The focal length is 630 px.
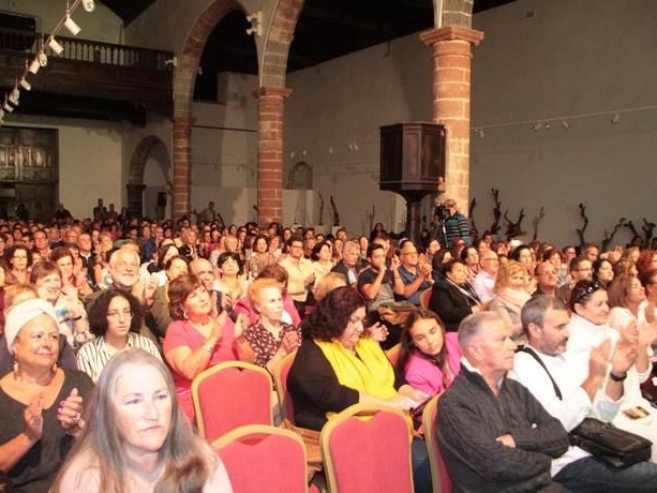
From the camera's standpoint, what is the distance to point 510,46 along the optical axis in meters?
14.0

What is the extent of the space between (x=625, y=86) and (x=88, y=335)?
1120 cm

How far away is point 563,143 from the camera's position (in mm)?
13015

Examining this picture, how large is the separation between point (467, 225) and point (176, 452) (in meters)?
7.12

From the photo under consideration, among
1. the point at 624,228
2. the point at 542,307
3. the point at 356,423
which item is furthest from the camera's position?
the point at 624,228

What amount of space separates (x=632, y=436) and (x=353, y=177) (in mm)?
15763

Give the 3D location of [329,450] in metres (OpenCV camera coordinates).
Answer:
(0.00, 0.76, 2.34)

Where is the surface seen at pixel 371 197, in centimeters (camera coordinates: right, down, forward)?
(119, -136, 1754)

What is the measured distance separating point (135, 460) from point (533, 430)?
158cm

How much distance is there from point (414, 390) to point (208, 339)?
115 cm

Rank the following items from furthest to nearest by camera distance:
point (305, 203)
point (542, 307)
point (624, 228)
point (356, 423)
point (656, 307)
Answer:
point (305, 203)
point (624, 228)
point (656, 307)
point (542, 307)
point (356, 423)

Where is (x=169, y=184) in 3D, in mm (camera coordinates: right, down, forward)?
(-4853, -1885, 19205)

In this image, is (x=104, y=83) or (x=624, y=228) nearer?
(x=624, y=228)

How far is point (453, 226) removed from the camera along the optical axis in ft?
27.7

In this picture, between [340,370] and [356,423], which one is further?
[340,370]

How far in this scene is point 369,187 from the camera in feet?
57.9

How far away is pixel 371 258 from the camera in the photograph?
6.00 m

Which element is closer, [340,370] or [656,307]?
[340,370]

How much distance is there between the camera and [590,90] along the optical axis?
1249cm

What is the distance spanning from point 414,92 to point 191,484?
15444 millimetres

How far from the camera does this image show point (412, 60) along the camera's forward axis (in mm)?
16412

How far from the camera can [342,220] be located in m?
18.6

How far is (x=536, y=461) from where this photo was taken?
246 centimetres
